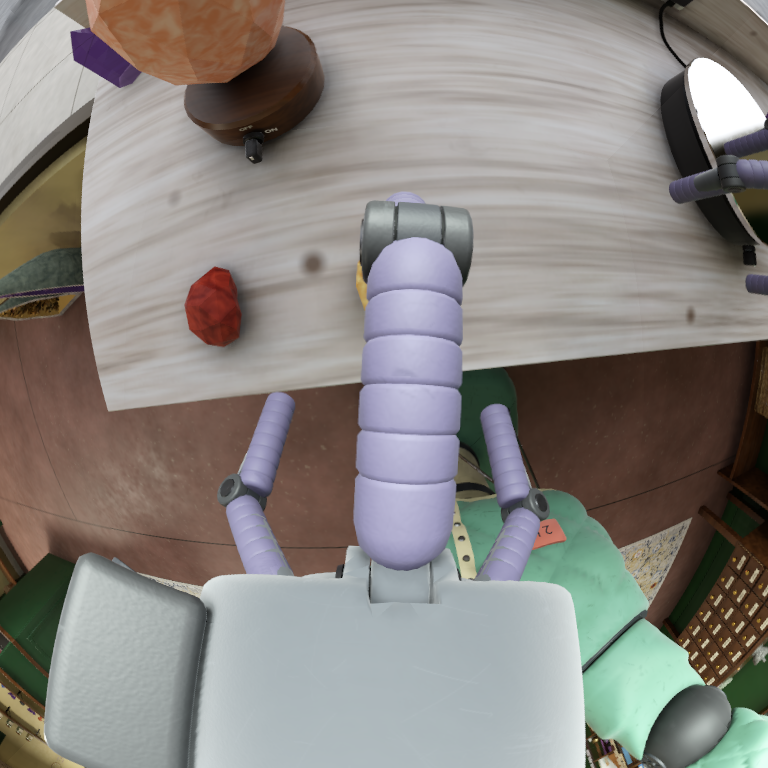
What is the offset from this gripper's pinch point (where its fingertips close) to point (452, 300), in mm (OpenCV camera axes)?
(5, 0, -89)

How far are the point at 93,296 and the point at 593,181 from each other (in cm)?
53.4

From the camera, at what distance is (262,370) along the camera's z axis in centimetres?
28.1

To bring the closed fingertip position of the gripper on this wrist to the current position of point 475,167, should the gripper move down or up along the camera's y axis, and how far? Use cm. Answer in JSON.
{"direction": "up", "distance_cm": 17.3}

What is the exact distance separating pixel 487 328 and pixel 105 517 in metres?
2.04

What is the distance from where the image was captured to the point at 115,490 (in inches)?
46.98

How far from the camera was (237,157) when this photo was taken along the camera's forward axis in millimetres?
229

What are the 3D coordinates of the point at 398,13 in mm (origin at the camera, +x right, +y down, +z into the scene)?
(15, -375, 181)

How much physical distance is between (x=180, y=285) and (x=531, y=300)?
1.047 ft

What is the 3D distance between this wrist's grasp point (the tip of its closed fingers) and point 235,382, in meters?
0.21

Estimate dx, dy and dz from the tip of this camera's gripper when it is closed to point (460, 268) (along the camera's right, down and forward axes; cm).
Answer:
(0.7, -0.6, -8.6)

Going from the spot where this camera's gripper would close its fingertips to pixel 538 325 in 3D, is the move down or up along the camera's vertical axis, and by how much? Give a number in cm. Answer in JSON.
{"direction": "up", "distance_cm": 4.1}

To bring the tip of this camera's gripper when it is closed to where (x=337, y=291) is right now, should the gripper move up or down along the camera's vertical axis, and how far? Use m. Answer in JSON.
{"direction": "up", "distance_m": 0.065}

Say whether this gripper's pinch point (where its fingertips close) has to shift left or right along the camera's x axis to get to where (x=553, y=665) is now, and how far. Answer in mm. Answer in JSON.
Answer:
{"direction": "right", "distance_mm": 20}

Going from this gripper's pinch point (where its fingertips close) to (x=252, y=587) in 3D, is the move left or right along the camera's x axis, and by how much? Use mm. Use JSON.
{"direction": "left", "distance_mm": 22}

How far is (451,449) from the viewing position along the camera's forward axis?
0.04 m

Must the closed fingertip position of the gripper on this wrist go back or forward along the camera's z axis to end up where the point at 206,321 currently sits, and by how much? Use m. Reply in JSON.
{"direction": "forward", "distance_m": 0.097}

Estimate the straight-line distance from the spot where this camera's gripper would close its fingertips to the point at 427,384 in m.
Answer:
0.09

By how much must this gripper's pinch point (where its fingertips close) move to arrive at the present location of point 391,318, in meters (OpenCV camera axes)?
(-0.003, 0.002, -0.090)

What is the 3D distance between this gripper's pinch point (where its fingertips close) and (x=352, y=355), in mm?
149
